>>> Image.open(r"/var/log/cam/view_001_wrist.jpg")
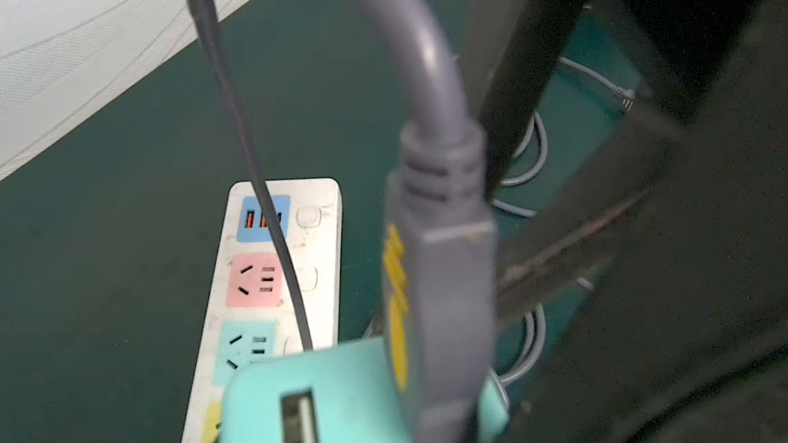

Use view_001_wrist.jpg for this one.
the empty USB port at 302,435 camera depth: 67mm
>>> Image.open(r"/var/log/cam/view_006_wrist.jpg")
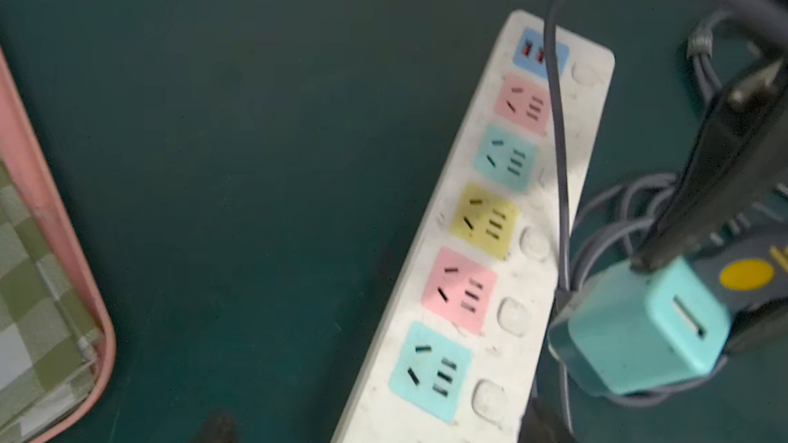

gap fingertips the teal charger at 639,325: 95mm
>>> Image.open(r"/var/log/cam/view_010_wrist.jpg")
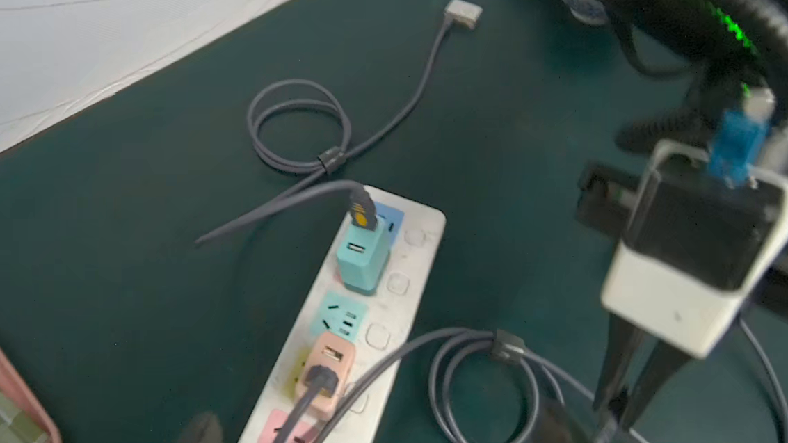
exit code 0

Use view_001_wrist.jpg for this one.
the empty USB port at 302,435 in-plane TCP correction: 8mm to the left; 27mm up
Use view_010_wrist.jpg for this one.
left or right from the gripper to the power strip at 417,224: right
